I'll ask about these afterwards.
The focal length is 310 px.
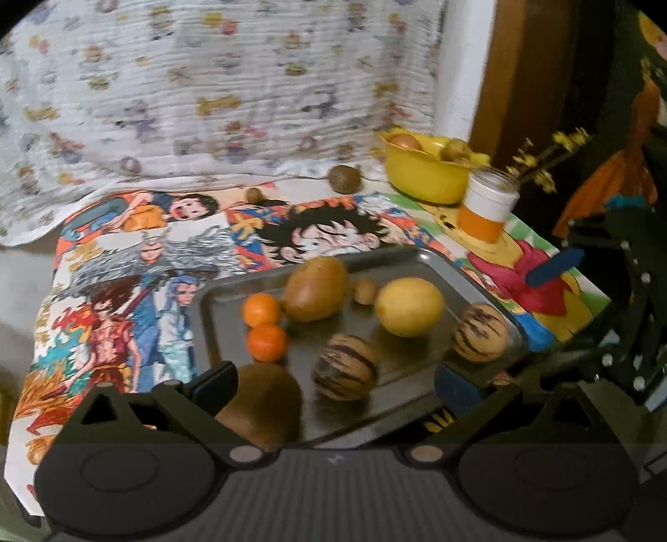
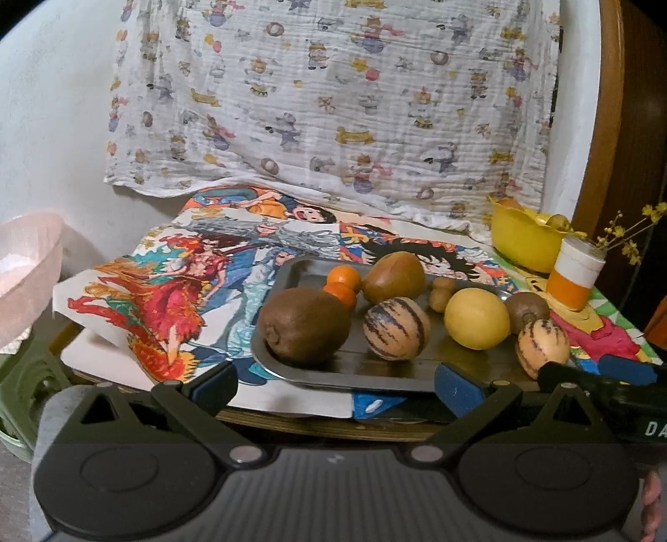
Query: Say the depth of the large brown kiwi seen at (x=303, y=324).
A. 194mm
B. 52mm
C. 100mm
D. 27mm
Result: A
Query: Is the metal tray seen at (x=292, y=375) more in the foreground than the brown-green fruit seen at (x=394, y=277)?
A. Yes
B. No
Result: A
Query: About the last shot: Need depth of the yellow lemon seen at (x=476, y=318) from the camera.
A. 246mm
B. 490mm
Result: A
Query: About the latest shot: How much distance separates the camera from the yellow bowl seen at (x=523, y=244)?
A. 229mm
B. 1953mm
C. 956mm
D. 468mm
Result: D
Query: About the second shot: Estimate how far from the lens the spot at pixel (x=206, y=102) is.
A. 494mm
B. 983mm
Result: A
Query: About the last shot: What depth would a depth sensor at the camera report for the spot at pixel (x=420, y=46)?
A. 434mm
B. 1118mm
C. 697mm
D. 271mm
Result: A
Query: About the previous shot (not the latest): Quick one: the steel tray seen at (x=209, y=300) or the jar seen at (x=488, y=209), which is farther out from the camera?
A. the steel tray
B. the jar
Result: B
